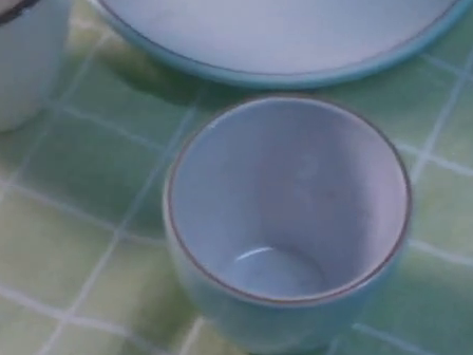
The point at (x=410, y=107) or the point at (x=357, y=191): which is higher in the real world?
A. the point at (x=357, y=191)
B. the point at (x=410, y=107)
A
